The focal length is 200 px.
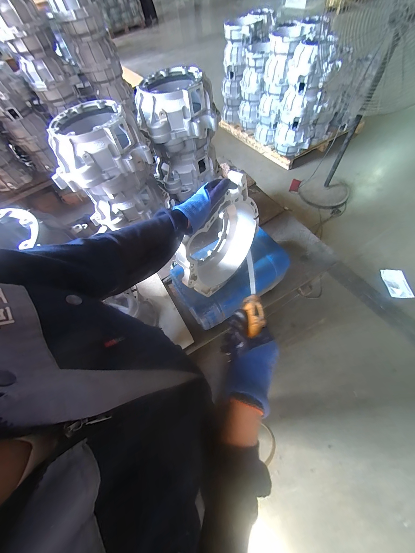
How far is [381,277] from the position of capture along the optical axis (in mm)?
1394

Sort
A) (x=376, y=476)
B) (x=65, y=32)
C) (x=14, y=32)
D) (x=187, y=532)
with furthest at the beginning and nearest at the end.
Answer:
1. (x=65, y=32)
2. (x=14, y=32)
3. (x=376, y=476)
4. (x=187, y=532)

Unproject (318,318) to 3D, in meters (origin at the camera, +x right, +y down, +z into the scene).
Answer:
(0.743, 0.282, 1.313)

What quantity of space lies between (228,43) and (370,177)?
1.829 meters

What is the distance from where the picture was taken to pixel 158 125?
0.742 meters

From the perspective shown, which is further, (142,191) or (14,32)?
(14,32)

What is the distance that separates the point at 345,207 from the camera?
5.609 ft

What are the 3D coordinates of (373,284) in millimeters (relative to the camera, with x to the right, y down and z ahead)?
(1180, 58, 1397)

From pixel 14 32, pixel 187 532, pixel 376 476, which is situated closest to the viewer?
pixel 187 532

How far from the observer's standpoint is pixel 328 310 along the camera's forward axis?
1.332 m

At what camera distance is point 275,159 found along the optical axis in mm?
2064

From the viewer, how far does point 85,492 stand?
12.5 cm

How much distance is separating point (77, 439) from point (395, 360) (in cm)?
161.1

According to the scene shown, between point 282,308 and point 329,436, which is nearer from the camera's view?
point 329,436

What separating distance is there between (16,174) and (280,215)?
7.387ft

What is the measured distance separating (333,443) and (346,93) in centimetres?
256.1

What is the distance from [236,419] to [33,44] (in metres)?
2.383

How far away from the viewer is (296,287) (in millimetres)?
962

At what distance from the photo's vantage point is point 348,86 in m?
1.614

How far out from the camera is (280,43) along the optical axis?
145.8 cm

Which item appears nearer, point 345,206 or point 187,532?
point 187,532

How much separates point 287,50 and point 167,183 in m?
1.548

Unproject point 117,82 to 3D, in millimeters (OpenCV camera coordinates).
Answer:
(-763, -1648, 1665)
